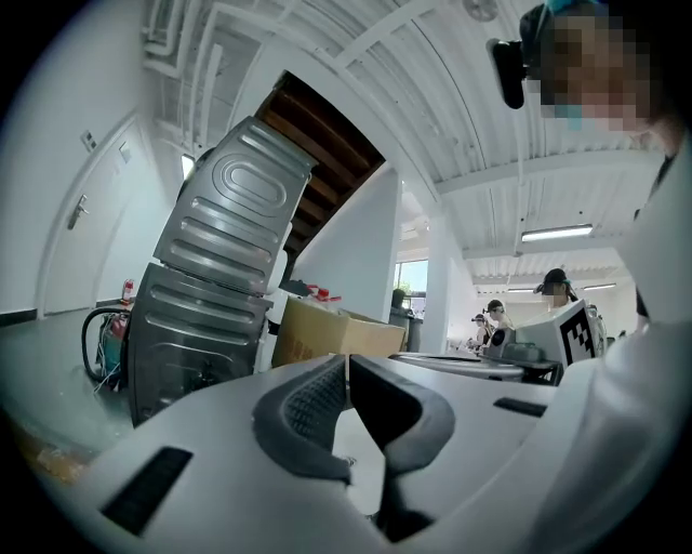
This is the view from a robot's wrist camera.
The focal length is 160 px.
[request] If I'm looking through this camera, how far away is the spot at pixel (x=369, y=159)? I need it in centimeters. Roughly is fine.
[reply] 149cm.
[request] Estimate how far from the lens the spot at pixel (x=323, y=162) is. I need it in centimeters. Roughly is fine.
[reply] 140cm.
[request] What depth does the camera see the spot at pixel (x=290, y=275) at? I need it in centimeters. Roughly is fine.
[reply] 241cm.
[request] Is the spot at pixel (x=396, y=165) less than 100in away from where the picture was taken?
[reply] Yes.
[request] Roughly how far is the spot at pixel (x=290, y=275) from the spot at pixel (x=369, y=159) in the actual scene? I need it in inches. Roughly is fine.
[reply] 74in.
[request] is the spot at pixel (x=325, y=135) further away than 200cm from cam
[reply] No.
